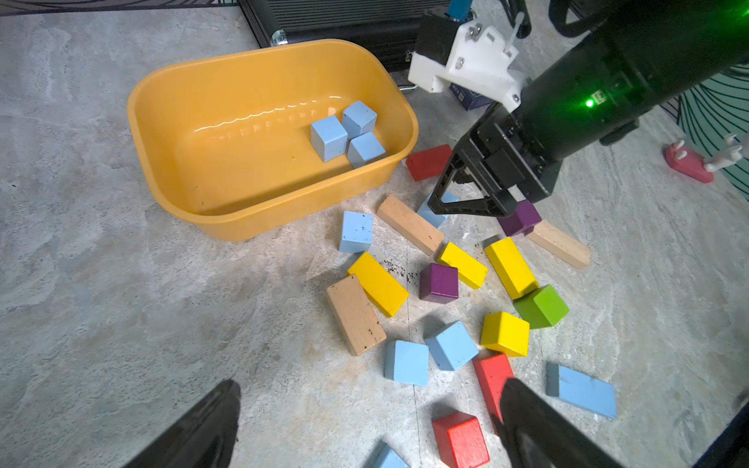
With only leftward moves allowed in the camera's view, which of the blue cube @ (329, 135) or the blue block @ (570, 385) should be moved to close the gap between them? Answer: The blue block.
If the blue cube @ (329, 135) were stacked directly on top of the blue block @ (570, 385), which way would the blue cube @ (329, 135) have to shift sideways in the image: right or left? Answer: Right.
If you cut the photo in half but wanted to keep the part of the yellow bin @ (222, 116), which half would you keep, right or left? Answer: Left.
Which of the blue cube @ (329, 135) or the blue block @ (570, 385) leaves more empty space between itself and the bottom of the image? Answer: The blue cube.
